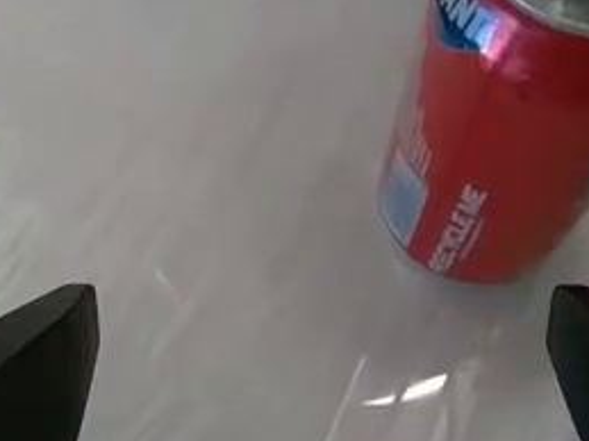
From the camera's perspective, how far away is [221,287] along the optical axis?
255 millimetres

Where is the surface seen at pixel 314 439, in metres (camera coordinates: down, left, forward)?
(0.068, -0.006, 0.233)

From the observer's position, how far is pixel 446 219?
0.714ft

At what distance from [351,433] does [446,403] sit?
3.2 centimetres

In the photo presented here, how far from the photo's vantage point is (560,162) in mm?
182

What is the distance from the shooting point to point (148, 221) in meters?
0.27

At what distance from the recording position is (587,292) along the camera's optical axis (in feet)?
0.34

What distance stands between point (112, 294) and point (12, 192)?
58mm

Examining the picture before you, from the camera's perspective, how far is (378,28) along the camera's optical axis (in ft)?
1.02

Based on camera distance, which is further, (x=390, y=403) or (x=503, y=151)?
(x=390, y=403)

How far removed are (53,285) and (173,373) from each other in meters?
0.05

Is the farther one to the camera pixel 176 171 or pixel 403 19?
pixel 403 19

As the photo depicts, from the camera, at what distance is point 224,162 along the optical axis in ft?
0.91

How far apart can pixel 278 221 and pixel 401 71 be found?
0.282ft

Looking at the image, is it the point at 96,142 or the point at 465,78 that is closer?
the point at 465,78

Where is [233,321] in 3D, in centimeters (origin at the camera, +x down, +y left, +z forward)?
(3.4, 2.1, 25.0)

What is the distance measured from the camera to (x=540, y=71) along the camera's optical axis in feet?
0.53
